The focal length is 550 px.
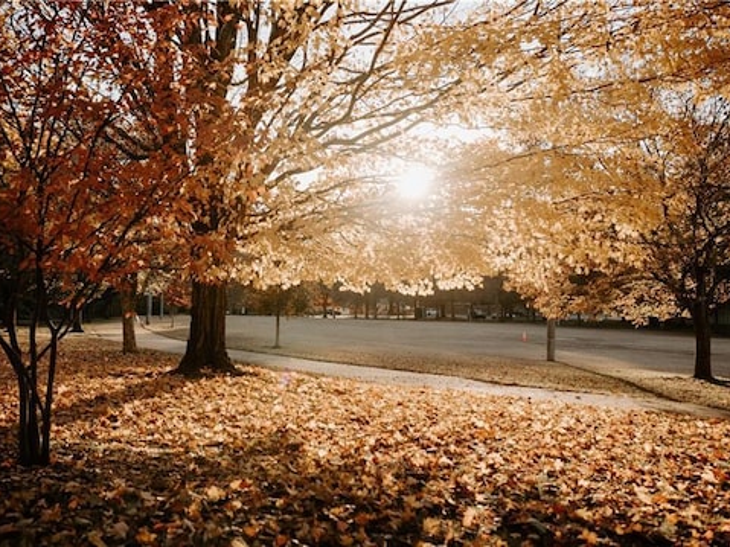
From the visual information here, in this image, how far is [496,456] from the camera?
6378mm

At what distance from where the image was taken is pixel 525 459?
6.35 m

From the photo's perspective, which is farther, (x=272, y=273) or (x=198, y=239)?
(x=272, y=273)

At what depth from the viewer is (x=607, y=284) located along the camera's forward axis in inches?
703

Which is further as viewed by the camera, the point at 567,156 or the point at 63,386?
the point at 63,386

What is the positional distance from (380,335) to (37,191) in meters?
32.1

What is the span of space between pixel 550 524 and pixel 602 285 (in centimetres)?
1481

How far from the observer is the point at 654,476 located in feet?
19.2

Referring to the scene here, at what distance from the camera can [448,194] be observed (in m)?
8.31

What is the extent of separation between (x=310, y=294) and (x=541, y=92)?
2419cm

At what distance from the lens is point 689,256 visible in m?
16.1

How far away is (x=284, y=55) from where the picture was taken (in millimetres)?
7834

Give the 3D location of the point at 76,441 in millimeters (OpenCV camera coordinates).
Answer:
(-3115, 1813, 5832)

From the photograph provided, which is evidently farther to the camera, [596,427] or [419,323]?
[419,323]

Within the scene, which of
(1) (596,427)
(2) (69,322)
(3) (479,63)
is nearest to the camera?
(2) (69,322)

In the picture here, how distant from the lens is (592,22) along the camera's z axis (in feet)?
22.4

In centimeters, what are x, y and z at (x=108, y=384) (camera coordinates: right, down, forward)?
(-469, 204, 989)

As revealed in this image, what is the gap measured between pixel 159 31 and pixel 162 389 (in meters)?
6.39

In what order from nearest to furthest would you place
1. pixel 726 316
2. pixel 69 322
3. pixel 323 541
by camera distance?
pixel 323 541 → pixel 69 322 → pixel 726 316

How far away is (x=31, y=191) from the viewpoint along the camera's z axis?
452 cm

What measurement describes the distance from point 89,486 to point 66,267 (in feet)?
5.89

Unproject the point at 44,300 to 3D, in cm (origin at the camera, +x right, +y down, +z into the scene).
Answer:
(-287, 25, 483)

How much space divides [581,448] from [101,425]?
596cm
